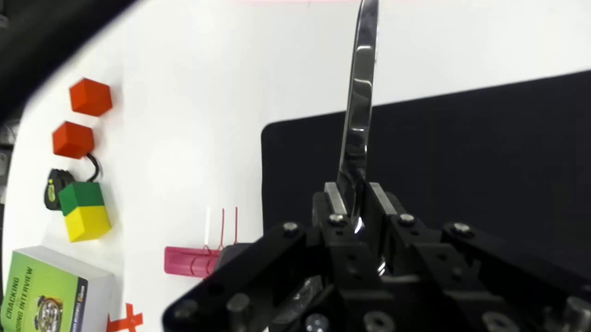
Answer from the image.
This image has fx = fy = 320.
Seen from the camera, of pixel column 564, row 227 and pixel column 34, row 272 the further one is pixel column 34, row 272.
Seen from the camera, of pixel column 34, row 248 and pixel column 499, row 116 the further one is pixel column 34, row 248.
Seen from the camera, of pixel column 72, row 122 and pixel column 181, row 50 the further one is pixel column 72, row 122.
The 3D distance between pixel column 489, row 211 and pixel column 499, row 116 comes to 101 millimetres.
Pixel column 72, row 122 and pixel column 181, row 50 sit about 316 millimetres from each other.
